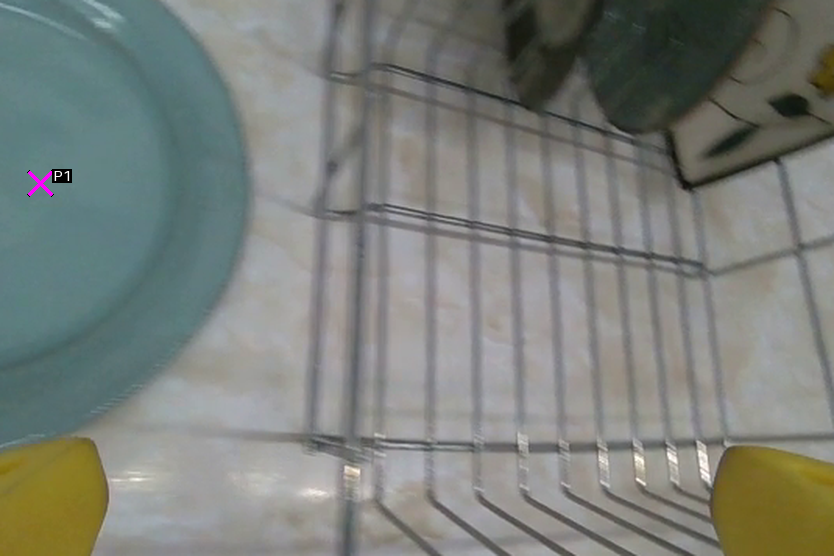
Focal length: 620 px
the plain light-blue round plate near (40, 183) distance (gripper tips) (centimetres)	22
